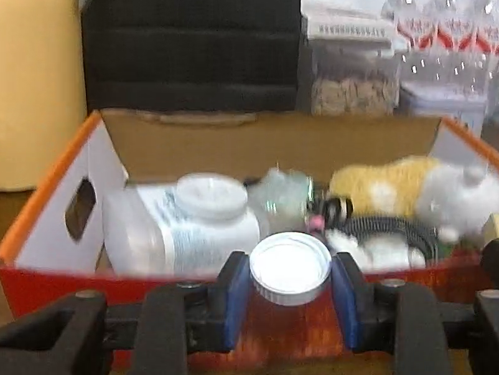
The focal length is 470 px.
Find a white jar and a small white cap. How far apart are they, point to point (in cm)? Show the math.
White jar: at (182, 229), depth ~ 23.0 cm
Small white cap: at (289, 266), depth ~ 15.7 cm
Difference in the image plane ~ 5.5 cm
Depth difference = 23.0 - 15.7 = 7.3 cm
Total distance = sqrt(difference in the image plane**2 + depth difference**2) = sqrt(5.5**2 + 7.3**2) = 9.1 cm
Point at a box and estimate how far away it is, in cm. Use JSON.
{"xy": [47, 257], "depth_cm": 23.1}
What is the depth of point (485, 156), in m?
0.36
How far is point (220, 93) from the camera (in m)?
0.53
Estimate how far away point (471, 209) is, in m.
0.27
